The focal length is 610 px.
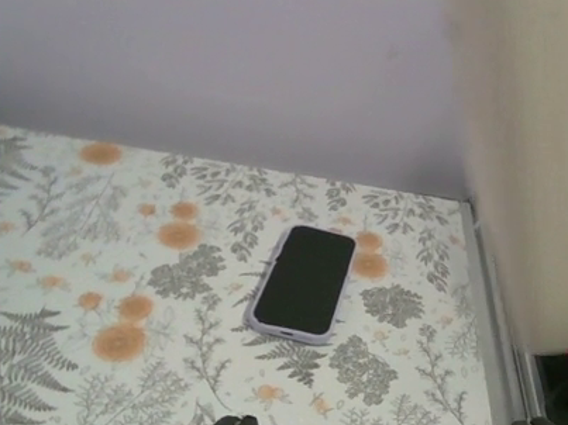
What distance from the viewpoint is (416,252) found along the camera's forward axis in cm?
65.4

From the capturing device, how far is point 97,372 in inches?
19.75

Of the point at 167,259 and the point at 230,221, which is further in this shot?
the point at 230,221

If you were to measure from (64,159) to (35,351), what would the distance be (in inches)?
10.89

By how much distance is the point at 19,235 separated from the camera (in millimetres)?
622

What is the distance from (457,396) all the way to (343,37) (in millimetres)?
425

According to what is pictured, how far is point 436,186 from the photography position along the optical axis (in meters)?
0.811

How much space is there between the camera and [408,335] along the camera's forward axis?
55.7 cm

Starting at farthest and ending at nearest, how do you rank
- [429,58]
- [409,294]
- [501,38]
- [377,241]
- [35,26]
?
[35,26], [429,58], [377,241], [409,294], [501,38]

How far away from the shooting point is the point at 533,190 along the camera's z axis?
0.069 m

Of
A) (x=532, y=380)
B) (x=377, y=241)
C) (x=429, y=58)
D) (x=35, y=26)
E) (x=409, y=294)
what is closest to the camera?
(x=532, y=380)

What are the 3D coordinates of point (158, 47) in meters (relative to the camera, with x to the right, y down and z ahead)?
(-0.144, -0.194, 0.752)

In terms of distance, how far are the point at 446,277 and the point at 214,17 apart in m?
0.395

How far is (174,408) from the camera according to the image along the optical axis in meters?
0.480

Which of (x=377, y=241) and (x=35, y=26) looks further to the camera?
(x=35, y=26)

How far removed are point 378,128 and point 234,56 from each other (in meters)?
0.196

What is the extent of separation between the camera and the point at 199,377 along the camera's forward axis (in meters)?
0.504

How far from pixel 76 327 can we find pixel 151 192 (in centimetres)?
20.0

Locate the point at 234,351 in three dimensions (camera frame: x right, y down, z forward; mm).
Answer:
(-40, 118, 529)

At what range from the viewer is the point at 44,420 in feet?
1.529

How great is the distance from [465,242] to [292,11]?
32.9cm

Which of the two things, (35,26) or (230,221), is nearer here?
(230,221)

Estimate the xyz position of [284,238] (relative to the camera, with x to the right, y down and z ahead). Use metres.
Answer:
(0.002, 0.028, 0.653)
